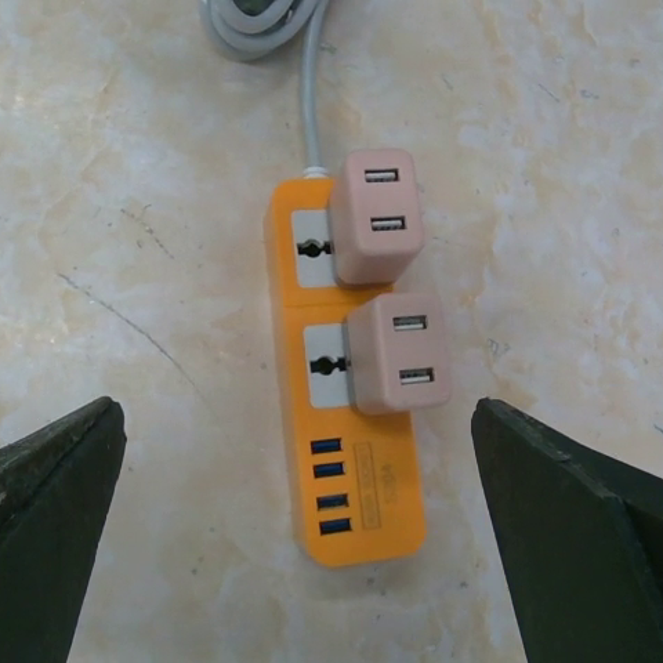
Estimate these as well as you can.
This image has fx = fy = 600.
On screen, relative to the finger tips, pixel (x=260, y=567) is lower.
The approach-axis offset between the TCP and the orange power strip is 1.6 centimeters.
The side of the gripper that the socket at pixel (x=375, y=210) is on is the right.
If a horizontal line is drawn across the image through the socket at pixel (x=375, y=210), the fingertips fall below it.
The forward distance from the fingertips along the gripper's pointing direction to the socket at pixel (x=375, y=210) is 8.5 centimeters.
